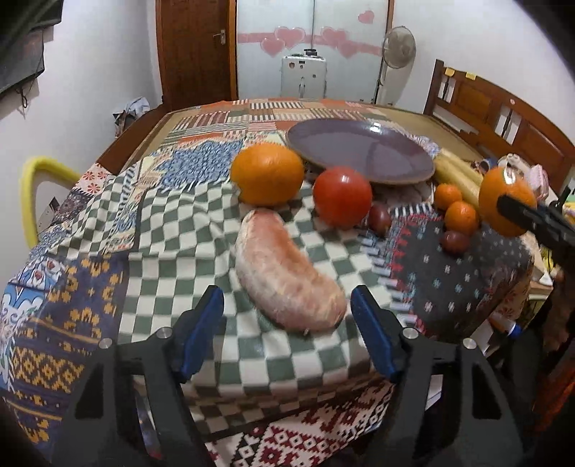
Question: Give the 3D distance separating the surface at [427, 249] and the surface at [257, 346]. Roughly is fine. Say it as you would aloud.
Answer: fifteen centimetres

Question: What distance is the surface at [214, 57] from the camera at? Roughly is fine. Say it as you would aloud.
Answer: one hundred eighty-two centimetres

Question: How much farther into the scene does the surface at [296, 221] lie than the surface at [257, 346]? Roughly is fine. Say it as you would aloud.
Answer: seven centimetres

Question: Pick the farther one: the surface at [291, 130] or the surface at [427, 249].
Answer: the surface at [291, 130]

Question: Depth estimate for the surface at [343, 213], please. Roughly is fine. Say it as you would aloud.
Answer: sixteen centimetres

